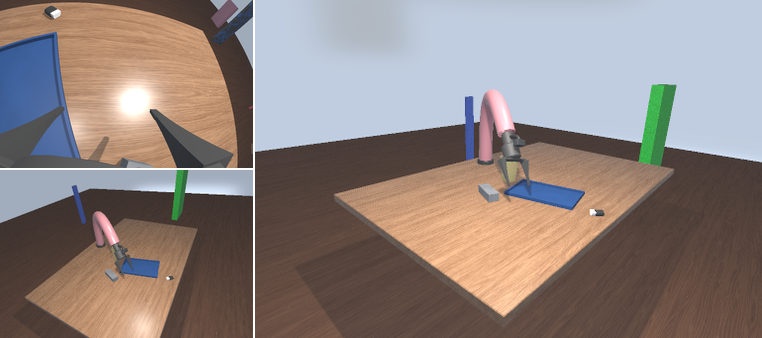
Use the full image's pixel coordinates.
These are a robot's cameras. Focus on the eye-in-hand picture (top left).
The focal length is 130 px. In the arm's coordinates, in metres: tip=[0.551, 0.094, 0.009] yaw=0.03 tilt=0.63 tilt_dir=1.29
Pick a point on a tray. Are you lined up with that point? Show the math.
Tray: pixel (26, 93)
Going straight down, the gripper lands at: (99, 118)
Gap right in the picture ~ -0.131 m
Gap up in the picture ~ 0.028 m
Picture right, in the arm's axes = (cos(yaw), sin(yaw)) = (cos(0.03), sin(0.03)) = (1.000, 0.030)
Picture up, in the arm's axes = (-sin(yaw), cos(yaw)) = (-0.030, 1.000)
Move = gap right * picture right + gap up * picture up = -0.131 * (1.000, 0.030) + 0.028 * (-0.030, 1.000) = (-0.132, 0.024) m
Goal = tip + move = (0.551, 0.094) + (-0.132, 0.024) = (0.419, 0.118) m
Distance to move = sqrt((-0.132)**2 + 0.024**2) = 0.134 m
Lined up (within 0.02 m)? 0.134 >= 0.02, so no
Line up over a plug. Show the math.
Plug: pixel (52, 12)
Going straight down, the gripper lands at: (99, 118)
Gap right in the picture ~ -0.137 m
Gap up in the picture ~ 0.231 m
Picture right, in the arm's axes = (cos(yaw), sin(yaw)) = (cos(0.03), sin(0.03)) = (1.000, 0.030)
Picture up, in the arm's axes = (-sin(yaw), cos(yaw)) = (-0.030, 1.000)
Move = gap right * picture right + gap up * picture up = -0.137 * (1.000, 0.030) + 0.231 * (-0.030, 1.000) = (-0.144, 0.227) m
Goal = tip + move = (0.551, 0.094) + (-0.144, 0.227) = (0.407, 0.321) m
Distance to move = sqrt((-0.144)**2 + 0.227**2) = 0.269 m
Lined up before the move (within 0.02 m)? 0.269 >= 0.02, so no
